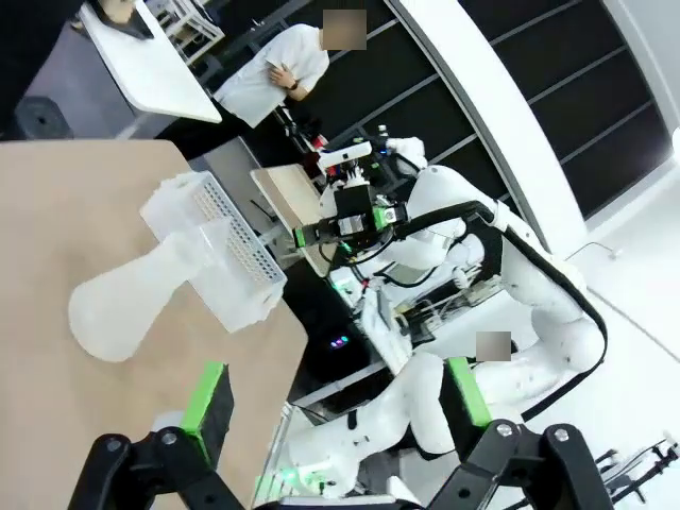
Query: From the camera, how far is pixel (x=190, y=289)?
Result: 61.6 cm.
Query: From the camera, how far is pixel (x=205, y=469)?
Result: 8.4 cm.
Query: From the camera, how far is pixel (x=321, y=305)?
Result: 232.3 cm.
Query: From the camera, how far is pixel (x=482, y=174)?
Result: 419.6 cm.
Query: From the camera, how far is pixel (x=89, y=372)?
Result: 34.8 cm.
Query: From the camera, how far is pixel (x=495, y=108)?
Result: 379.1 cm.
